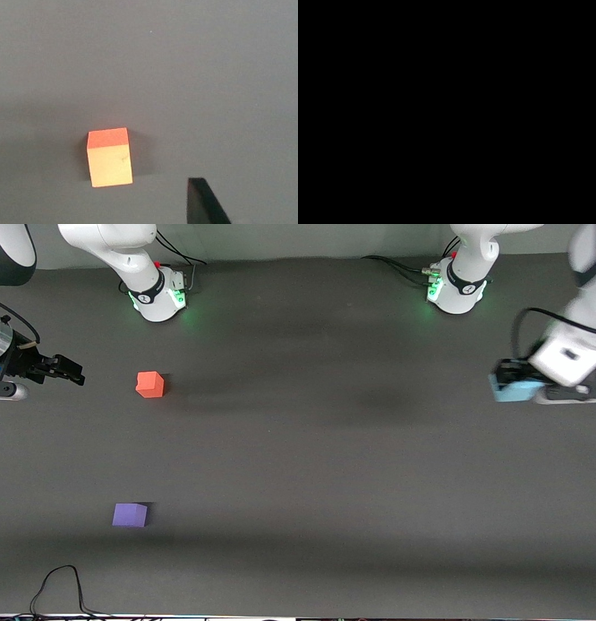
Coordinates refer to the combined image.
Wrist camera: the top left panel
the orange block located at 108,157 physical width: 6.1 cm.
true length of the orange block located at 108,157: 8.6 cm.
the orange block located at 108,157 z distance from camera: 50.6 cm.
